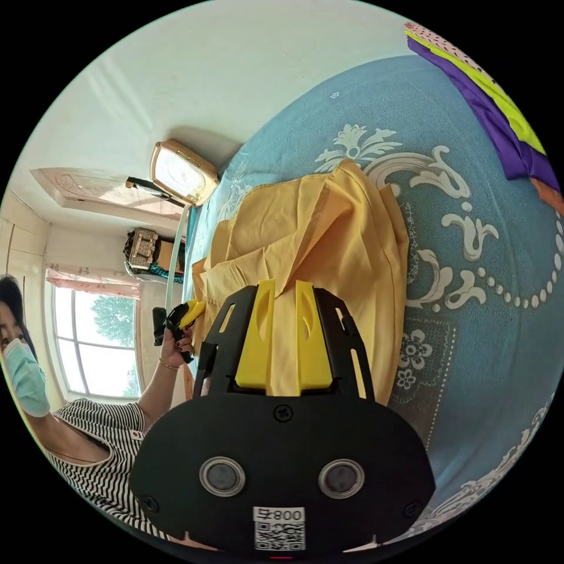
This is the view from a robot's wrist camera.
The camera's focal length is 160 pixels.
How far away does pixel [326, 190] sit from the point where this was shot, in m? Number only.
0.156
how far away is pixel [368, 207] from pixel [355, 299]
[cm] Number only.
8.6
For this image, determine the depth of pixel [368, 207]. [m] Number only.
0.126
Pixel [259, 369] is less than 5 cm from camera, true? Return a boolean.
false
